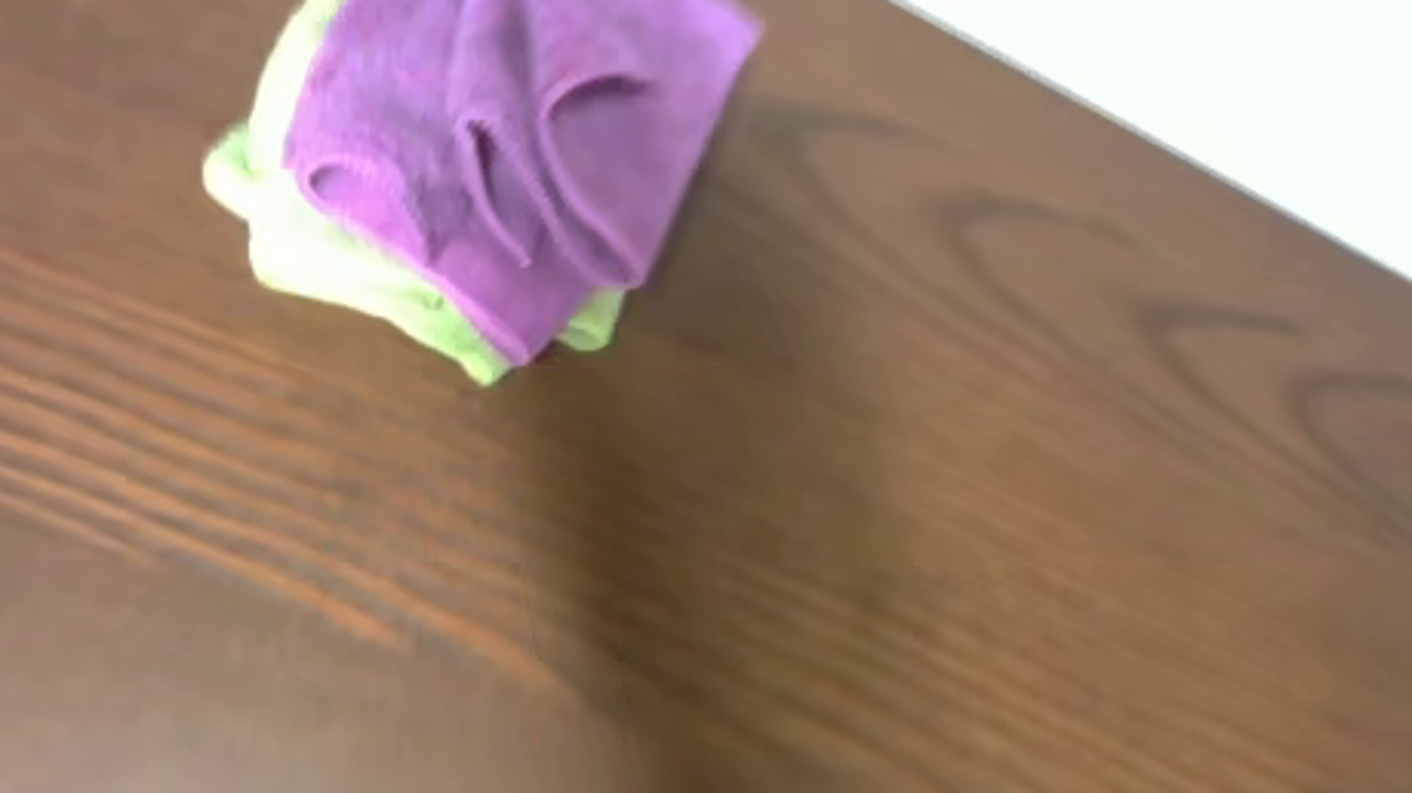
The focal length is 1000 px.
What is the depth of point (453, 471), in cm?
34.4
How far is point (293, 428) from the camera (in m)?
0.330
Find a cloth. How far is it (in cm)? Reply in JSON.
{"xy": [515, 93], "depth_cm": 28.4}
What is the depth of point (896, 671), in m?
0.385
